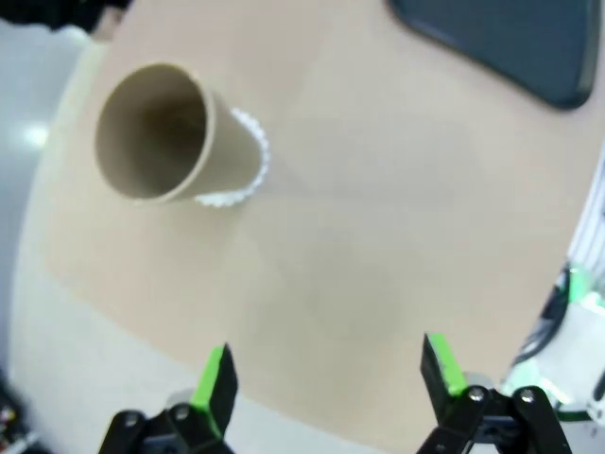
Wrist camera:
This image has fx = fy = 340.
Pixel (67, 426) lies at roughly 143cm from the camera.
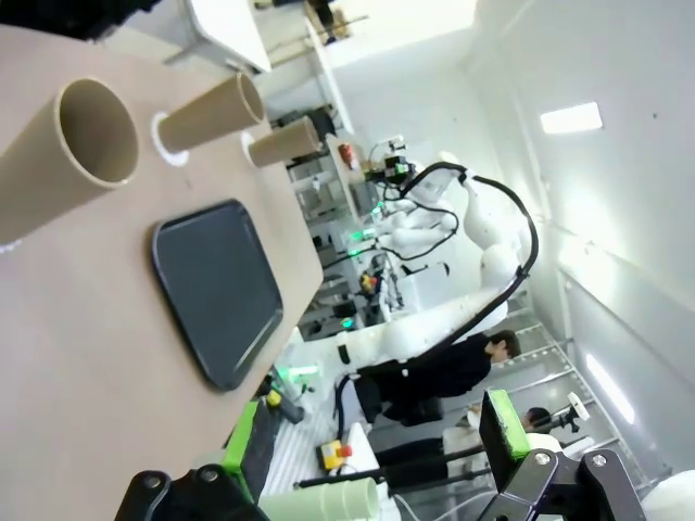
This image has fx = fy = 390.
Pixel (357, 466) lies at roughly 119cm from the camera.
